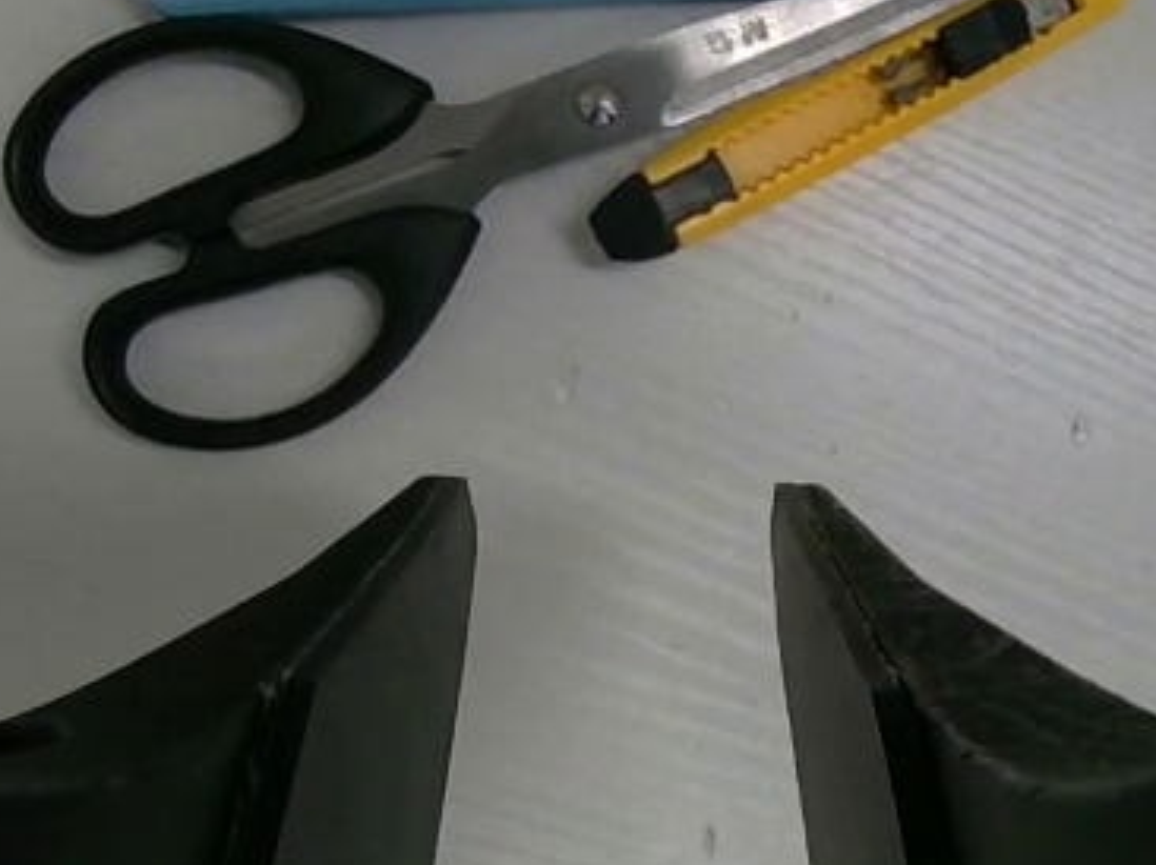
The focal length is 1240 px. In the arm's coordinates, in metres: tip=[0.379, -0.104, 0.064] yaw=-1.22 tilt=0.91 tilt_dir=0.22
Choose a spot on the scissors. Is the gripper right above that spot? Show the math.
Scissors: pixel (364, 194)
Where the gripper would land: (574, 475)
Offset right in the image ~ -0.033 m
Offset up in the image ~ 0.044 m
Image right, in the arm's axes = (cos(yaw), sin(yaw)) = (cos(-1.22), sin(-1.22)) = (0.344, -0.939)
Image up, in the arm's axes = (-sin(yaw), cos(yaw)) = (0.939, 0.344)
Move = offset right * image right + offset up * image up = -0.033 * (0.344, -0.939) + 0.044 * (0.939, 0.344) = (0.030, 0.046) m
New position = tip + move = (0.379, -0.104) + (0.030, 0.046) = (0.409, -0.058) m
Distance to move = sqrt(0.030**2 + 0.046**2) = 0.055 m
Lined up (within 0.02 m)? 0.055 >= 0.02, so no
